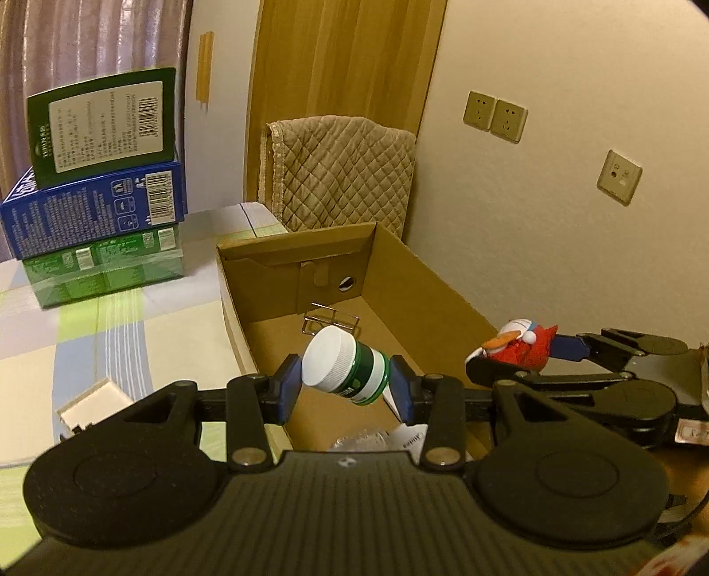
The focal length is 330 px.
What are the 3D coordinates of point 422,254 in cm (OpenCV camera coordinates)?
(22.9, -8.6, 100.1)

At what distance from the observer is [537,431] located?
6.2 cm

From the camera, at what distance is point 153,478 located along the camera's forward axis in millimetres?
47

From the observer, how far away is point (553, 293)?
2.220 ft

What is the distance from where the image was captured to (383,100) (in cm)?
74.2

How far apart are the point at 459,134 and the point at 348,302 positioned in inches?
22.98

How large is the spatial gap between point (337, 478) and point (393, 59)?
0.86 metres

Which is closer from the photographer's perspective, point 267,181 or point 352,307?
point 352,307

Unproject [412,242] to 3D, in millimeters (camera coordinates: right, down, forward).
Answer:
(204, -125, 1022)

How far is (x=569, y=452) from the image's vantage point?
0.171 feet

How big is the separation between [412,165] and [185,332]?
2.278 feet

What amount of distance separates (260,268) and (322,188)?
390 mm

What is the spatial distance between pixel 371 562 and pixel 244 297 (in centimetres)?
38.4

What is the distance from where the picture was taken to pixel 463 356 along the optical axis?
33.8 centimetres

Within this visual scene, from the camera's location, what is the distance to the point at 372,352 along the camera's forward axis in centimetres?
15.2

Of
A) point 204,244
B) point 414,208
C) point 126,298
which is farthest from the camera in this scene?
point 414,208

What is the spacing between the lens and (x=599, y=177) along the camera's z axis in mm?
513

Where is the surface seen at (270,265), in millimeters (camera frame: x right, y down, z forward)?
(-91, -20, 384)

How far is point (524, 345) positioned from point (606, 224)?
56.7 centimetres

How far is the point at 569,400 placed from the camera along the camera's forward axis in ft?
0.40

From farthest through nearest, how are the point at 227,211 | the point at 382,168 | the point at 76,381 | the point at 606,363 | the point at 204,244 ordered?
the point at 382,168, the point at 227,211, the point at 204,244, the point at 76,381, the point at 606,363

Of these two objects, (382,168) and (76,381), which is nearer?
(76,381)

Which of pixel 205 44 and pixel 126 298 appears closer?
pixel 126 298
